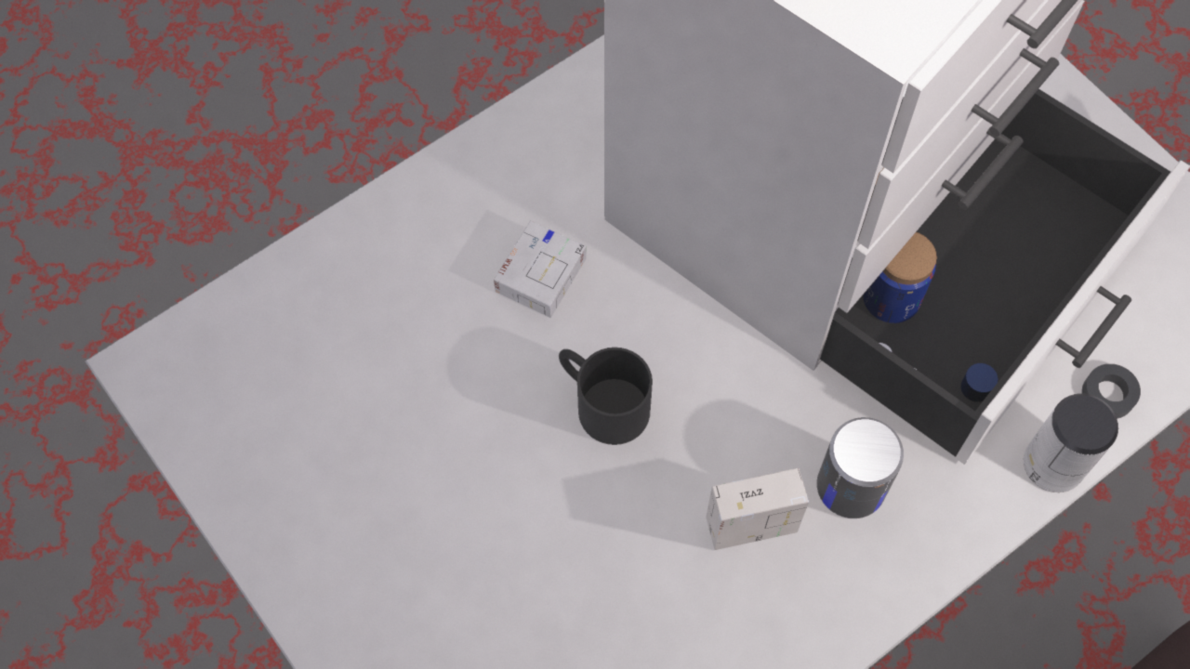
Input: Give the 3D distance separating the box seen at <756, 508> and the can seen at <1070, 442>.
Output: As the crow flies, the box seen at <756, 508> to the can seen at <1070, 442> is 32 centimetres.
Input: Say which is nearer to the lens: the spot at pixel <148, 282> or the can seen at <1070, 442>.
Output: Of the two, the spot at pixel <148, 282> and the can seen at <1070, 442>, the one nearest the camera is the can seen at <1070, 442>.
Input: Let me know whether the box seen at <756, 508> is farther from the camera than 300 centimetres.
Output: no
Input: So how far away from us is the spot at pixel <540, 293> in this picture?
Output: The spot at pixel <540, 293> lies at roughly 167 centimetres from the camera.
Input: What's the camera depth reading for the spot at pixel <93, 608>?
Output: The spot at pixel <93, 608> has a depth from the camera of 251 centimetres.
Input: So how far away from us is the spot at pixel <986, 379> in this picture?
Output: From the viewpoint of this photo, the spot at pixel <986, 379> is 162 centimetres away.
